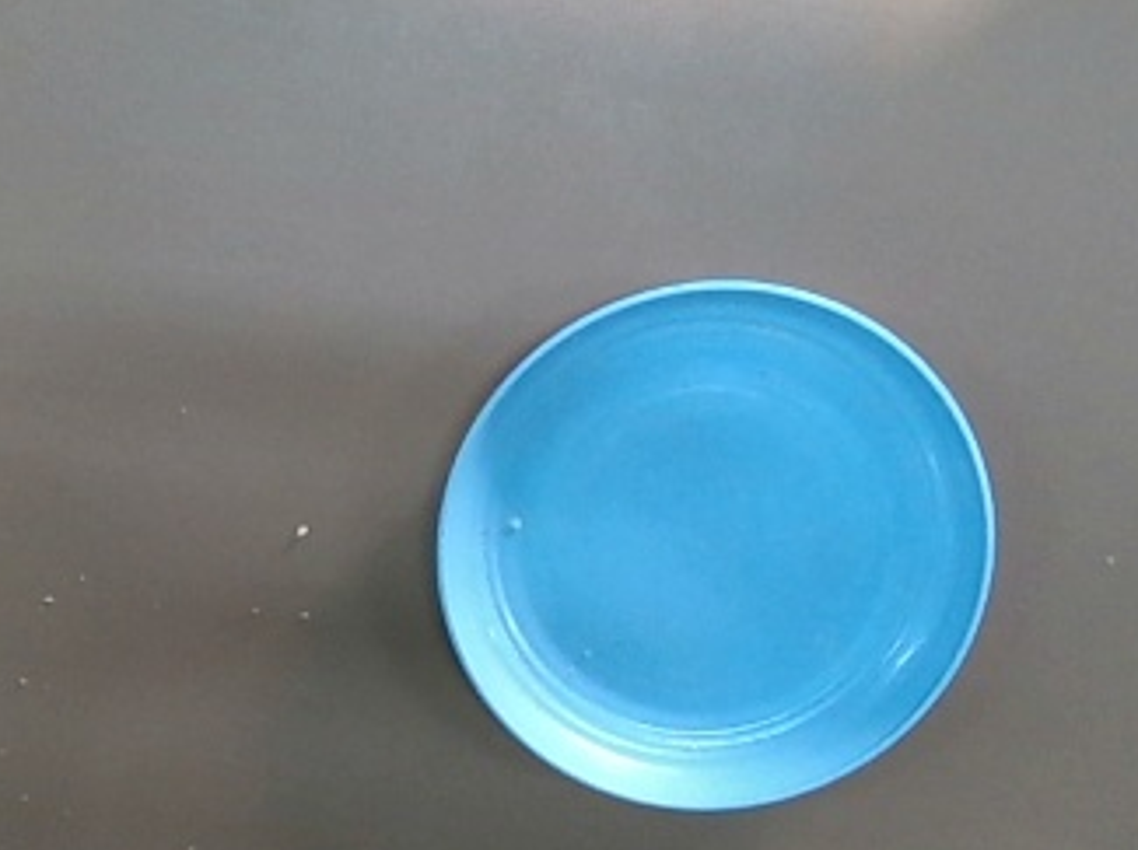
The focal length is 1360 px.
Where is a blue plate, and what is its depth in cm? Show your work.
Position in the image: (719, 543)
Edges: (435, 545), (996, 545)
Size in the image = 996 - 435 = 561 px
Actual size: about 20.0 cm
Distance from the camera = focal length * actual size / size in the image = 1360 * 20.0 / 561 = 48.5 cm
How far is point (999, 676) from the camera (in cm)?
52.2
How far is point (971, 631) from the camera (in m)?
0.487
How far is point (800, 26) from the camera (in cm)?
46.8
